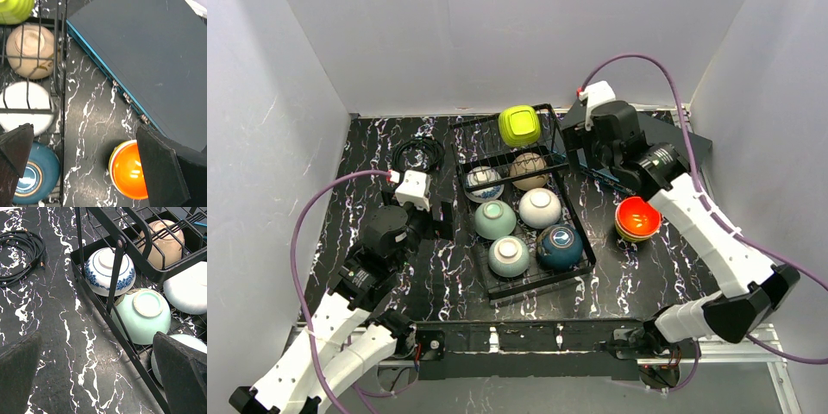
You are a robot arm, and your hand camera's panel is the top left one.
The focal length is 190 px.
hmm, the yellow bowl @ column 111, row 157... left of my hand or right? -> right
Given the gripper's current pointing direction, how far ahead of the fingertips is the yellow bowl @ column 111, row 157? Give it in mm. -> roughly 83 mm
